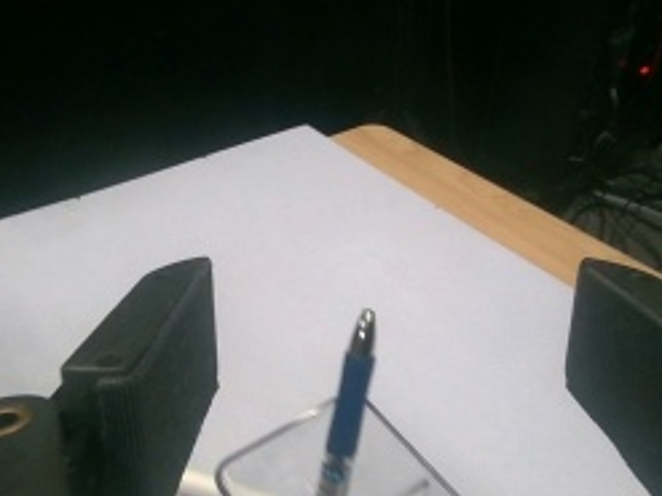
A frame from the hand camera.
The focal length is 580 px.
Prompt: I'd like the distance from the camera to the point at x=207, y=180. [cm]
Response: It's roughly 55 centimeters from the lens.

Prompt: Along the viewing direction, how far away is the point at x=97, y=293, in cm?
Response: Depth: 42 centimeters.

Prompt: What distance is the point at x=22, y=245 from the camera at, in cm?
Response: The depth is 46 centimeters.

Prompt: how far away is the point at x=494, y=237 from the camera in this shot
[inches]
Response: 20 inches.

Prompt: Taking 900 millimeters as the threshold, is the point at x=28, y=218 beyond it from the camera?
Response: no

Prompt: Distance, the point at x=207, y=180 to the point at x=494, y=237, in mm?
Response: I'd say 268 millimeters.

